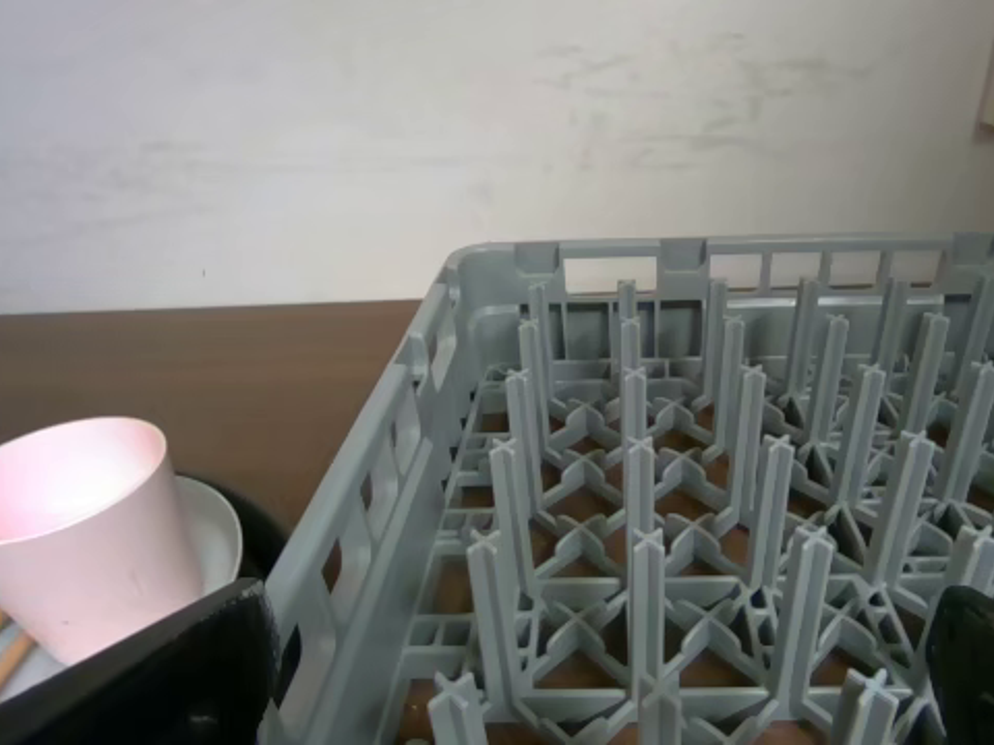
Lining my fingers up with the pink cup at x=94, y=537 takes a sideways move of 180 millimeters to the left.
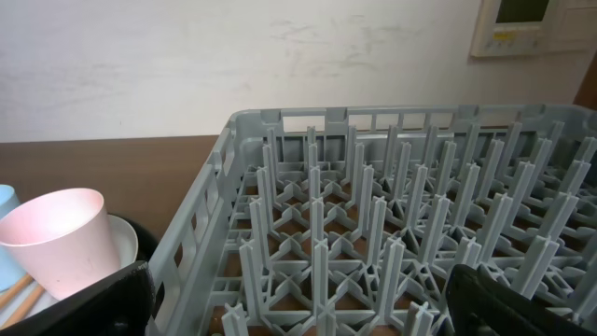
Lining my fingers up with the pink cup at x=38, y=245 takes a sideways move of 196 millimeters to the left.
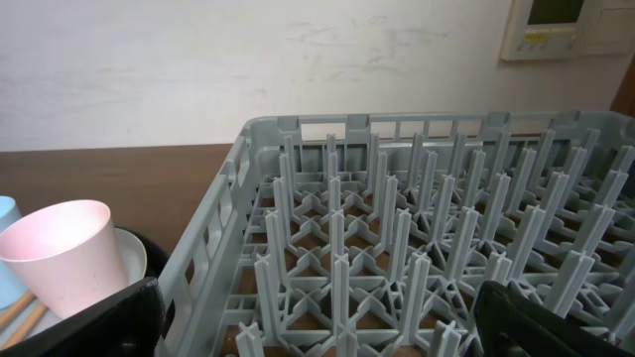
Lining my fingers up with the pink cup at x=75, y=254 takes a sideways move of 180 millimeters to the left.
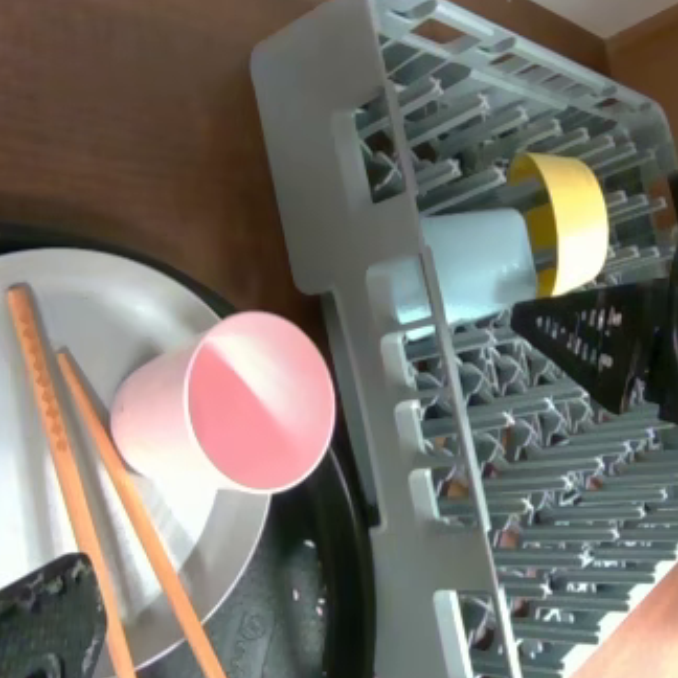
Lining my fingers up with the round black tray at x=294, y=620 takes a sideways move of 79 millimeters to the left.
